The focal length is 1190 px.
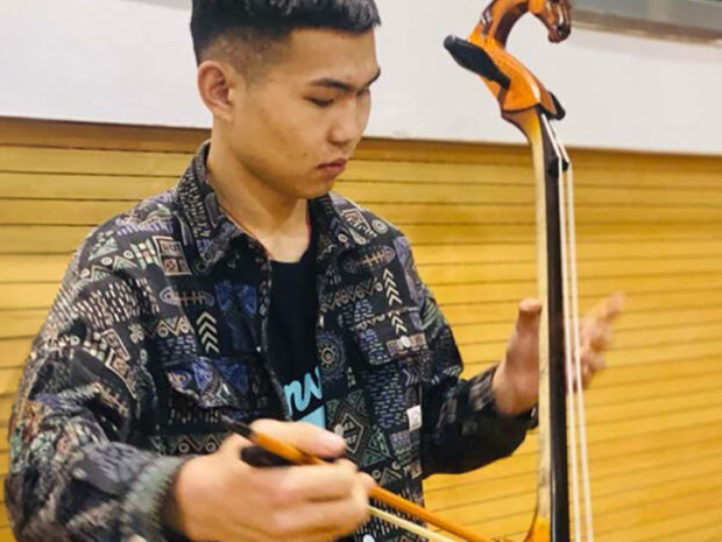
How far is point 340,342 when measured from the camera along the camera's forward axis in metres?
1.35

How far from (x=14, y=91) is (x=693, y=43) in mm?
1482

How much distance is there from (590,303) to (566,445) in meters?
1.03

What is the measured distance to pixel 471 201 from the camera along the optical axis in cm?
211

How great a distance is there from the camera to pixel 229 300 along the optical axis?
1.27 meters

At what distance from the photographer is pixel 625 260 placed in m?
2.39

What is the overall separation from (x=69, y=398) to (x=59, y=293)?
16 cm

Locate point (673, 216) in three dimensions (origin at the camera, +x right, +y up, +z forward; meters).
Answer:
(0.64, 0.11, 2.48)

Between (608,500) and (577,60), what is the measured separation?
861mm

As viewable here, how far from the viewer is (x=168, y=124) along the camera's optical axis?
1.64m

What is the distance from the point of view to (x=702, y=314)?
2557mm

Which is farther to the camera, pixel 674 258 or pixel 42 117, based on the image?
pixel 674 258

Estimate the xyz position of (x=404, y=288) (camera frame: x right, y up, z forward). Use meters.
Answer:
(0.05, -0.02, 1.46)

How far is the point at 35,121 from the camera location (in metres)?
1.52

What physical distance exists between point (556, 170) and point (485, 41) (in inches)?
7.6

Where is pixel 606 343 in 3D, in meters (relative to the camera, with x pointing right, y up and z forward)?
(0.28, -0.08, 1.38)

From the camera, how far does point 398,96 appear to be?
1925mm

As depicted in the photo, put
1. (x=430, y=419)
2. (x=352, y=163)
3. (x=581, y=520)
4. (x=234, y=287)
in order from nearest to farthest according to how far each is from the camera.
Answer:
(x=234, y=287) < (x=430, y=419) < (x=352, y=163) < (x=581, y=520)

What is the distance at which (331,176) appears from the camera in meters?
1.31

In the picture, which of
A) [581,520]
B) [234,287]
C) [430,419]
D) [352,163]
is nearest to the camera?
[234,287]

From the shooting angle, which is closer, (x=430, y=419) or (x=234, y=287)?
(x=234, y=287)

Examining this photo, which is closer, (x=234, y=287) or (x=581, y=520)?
(x=234, y=287)

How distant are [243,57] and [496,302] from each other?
1.00 meters
